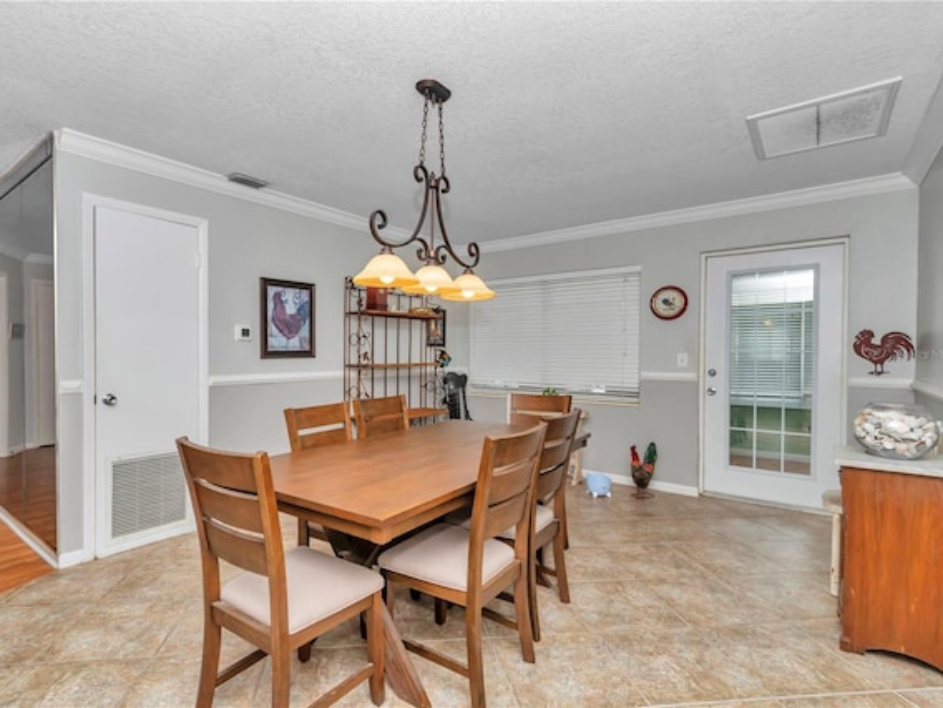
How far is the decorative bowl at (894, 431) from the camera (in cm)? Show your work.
Edges: (852, 424), (942, 433)
True size ~ 38.7 cm
Size in pixels = sqrt((942 - 852)**2 + (433 - 424)**2) = 90 px
Focal length ~ 490 px
Depth = focal length * true size / size in pixels = 490 * 38.7 / 90 = 210.7 cm
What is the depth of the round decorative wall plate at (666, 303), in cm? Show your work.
Edges: (649, 302), (688, 302)
True size ~ 33.8 cm
Size in pixels = 688 - 649 = 39 px
Depth = focal length * true size / size in pixels = 490 * 33.8 / 39 = 424.7 cm
